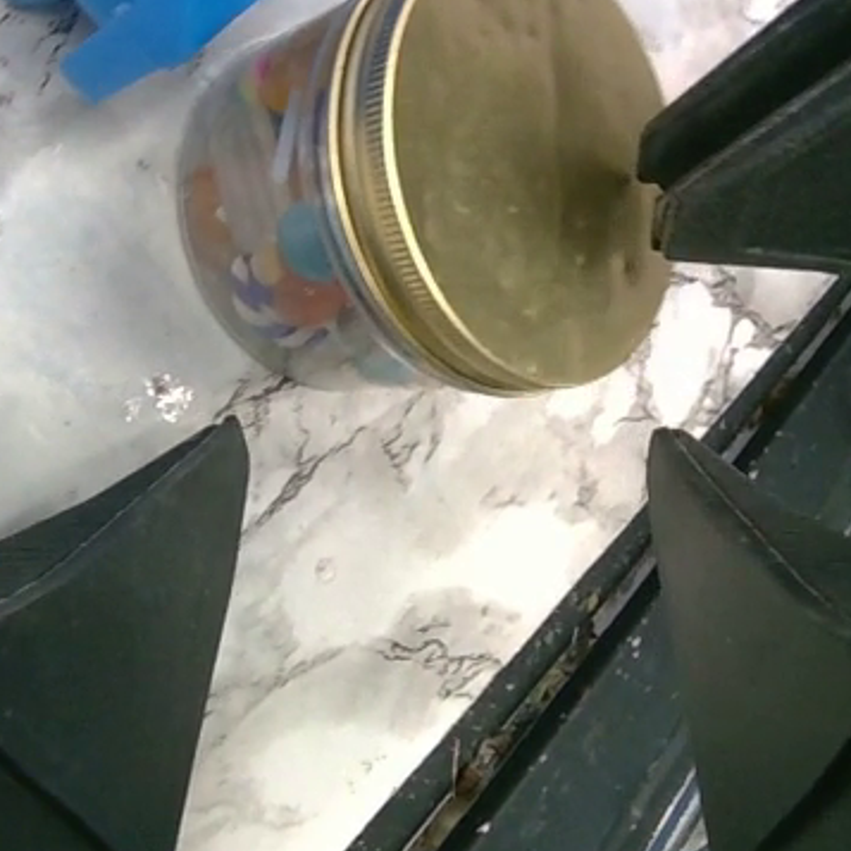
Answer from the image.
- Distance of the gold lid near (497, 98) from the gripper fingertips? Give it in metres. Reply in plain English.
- Measured from the fingertips, the gold lid near (497, 98) is 0.059 m away.
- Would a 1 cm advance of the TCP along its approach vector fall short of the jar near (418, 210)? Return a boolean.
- true
